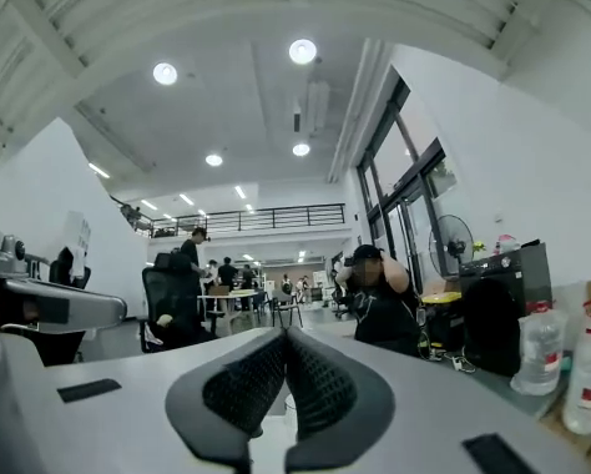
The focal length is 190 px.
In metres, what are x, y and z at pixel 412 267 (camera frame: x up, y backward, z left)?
(-0.650, -3.687, -2.493)

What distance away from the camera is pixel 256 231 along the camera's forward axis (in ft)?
21.838

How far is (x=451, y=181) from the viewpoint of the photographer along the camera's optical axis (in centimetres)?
245.6

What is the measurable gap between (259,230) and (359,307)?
5.705 meters

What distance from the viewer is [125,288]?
3632 mm

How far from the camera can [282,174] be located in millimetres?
7241

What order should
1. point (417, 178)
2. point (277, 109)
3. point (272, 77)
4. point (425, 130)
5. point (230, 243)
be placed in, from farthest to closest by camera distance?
point (230, 243) > point (277, 109) > point (272, 77) > point (417, 178) > point (425, 130)

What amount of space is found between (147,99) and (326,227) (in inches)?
276.32

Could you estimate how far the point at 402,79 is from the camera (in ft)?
9.959

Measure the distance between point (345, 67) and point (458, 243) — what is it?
4.709 metres

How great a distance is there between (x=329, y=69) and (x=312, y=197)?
14.469 feet

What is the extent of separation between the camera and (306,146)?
5691mm

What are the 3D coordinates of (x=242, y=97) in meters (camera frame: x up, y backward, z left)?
(3.996, -4.587, 1.489)

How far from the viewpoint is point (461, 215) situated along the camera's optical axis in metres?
2.320

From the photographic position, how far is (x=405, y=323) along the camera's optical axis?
3.763 feet

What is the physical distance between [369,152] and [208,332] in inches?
232.95

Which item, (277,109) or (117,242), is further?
(277,109)

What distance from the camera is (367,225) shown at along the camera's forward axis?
227.93 inches

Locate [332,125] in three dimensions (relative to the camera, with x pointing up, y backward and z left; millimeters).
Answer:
(3607, -5563, -1209)

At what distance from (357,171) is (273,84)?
3863 millimetres

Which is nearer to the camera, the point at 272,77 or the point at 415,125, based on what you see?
the point at 415,125

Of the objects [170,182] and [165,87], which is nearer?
[165,87]

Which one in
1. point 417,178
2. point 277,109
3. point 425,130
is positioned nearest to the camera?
point 425,130
